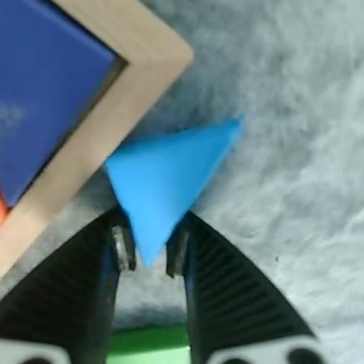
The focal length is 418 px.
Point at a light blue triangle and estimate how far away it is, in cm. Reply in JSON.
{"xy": [170, 170], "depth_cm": 10.1}
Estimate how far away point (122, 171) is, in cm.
10.3
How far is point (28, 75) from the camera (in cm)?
9.2
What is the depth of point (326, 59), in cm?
9.8
